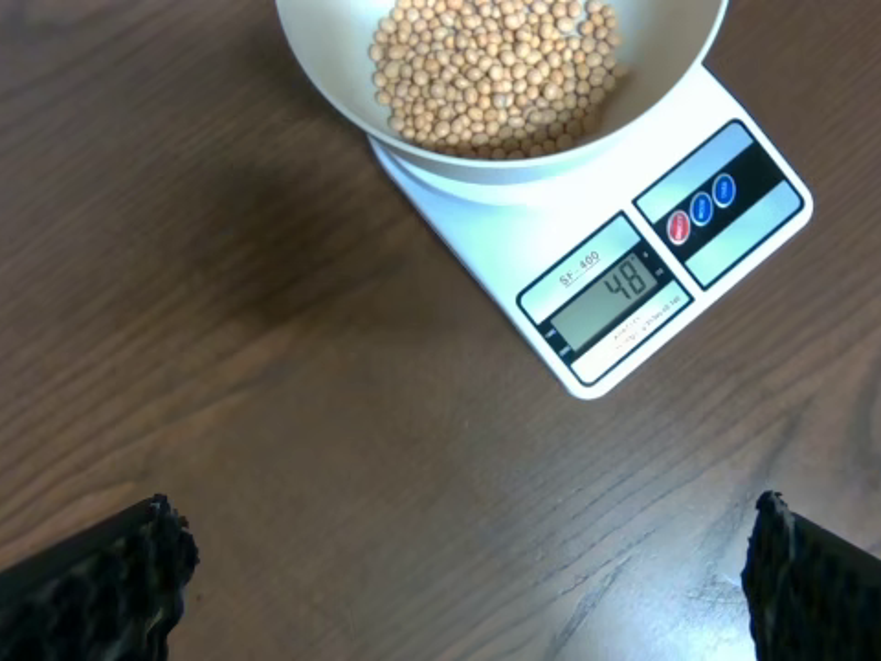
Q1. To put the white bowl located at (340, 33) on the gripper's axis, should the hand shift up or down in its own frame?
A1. up

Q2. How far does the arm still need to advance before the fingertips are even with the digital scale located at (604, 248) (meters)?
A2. ~0.203 m

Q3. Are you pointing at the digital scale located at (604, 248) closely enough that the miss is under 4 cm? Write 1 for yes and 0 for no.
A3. 0

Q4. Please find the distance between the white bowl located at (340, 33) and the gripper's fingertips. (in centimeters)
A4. ~23.9 cm

